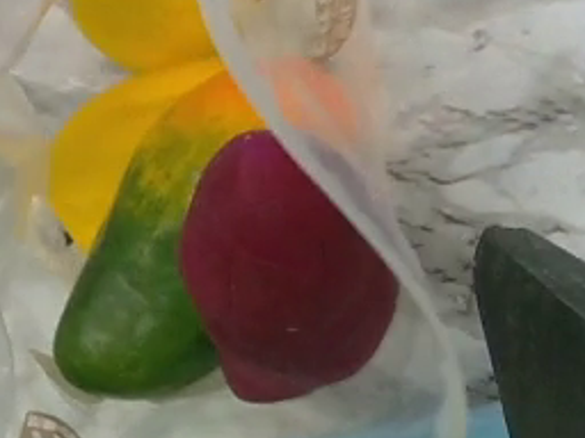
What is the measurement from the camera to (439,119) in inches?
14.49

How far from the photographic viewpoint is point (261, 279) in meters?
0.20

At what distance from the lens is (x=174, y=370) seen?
0.26 metres

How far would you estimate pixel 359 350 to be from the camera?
8.62 inches

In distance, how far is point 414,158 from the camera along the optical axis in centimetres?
37.1

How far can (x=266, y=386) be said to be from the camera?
22.2 centimetres

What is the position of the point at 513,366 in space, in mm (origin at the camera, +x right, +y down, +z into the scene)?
(32, 21, 136)

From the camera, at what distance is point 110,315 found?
10.11 inches

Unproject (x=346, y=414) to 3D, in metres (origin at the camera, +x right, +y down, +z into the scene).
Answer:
(0.021, 0.079, 0.378)

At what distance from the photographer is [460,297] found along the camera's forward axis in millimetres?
364

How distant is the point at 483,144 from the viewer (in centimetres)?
36.2
